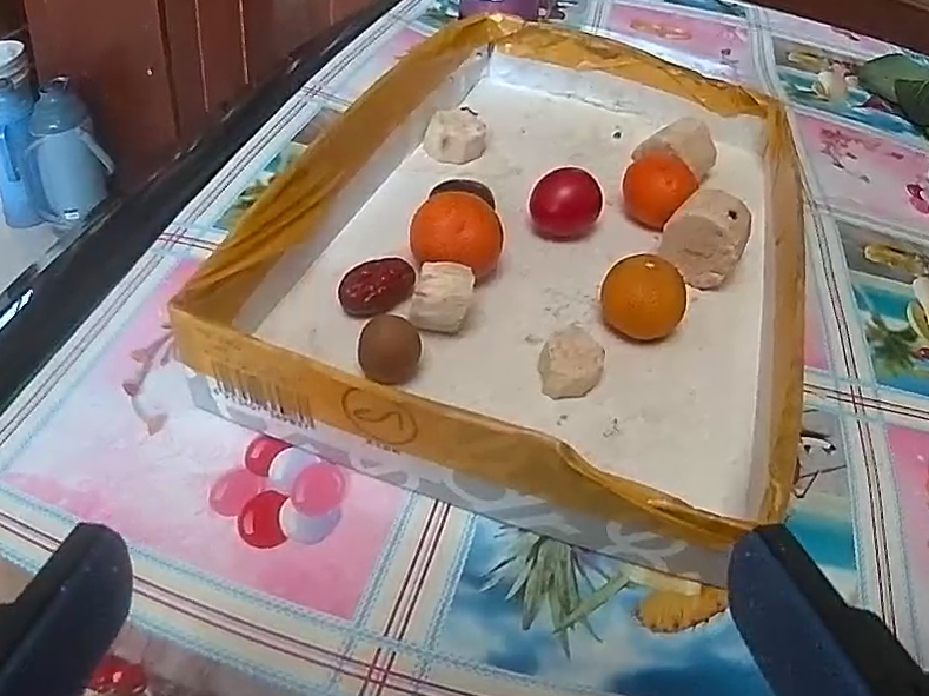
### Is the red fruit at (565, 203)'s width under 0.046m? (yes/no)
Yes.

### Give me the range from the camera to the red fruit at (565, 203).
Its depth is about 30.0cm.

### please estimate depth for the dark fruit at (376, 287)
It's 26.1cm away.

